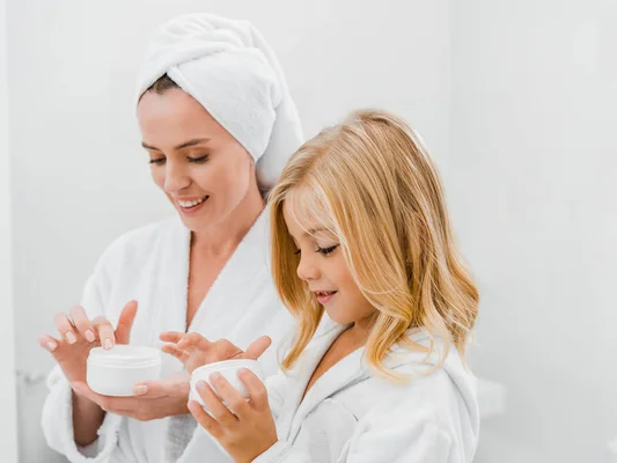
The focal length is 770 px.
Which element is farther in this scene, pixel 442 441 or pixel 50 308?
pixel 50 308

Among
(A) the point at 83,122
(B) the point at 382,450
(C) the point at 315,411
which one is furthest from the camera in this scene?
(A) the point at 83,122

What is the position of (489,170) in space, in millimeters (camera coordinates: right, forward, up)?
(390, 1649, 131)

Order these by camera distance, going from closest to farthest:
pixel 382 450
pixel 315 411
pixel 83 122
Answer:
pixel 382 450 < pixel 315 411 < pixel 83 122

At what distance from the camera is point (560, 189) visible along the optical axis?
4.98ft

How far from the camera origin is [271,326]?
133cm

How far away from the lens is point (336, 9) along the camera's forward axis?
1.57 m

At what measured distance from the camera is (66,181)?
144cm

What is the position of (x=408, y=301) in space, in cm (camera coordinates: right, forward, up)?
(13, 103, -9)

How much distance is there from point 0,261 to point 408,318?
2.58ft

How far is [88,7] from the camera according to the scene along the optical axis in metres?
1.42

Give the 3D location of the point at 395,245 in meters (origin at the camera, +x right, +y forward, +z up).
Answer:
(0.12, 1.03, -0.02)

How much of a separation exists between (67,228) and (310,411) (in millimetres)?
638

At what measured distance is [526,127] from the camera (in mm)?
1570

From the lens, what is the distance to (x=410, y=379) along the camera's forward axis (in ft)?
3.22

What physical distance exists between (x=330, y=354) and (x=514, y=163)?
0.66 metres

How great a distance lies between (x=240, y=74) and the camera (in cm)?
125

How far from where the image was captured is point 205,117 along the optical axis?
1263mm

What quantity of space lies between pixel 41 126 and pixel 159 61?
314 millimetres

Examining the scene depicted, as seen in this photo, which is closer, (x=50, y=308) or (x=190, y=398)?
(x=190, y=398)

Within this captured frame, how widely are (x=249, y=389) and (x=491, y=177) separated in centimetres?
85

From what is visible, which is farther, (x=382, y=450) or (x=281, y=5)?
(x=281, y=5)

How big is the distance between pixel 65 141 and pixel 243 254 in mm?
405
